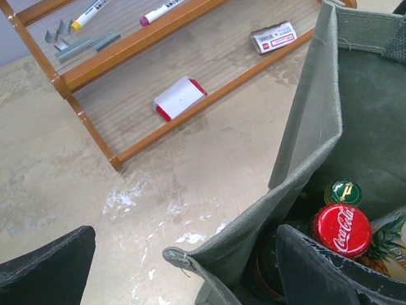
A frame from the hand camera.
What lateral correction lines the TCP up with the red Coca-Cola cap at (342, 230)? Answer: Should be 8 cm right.
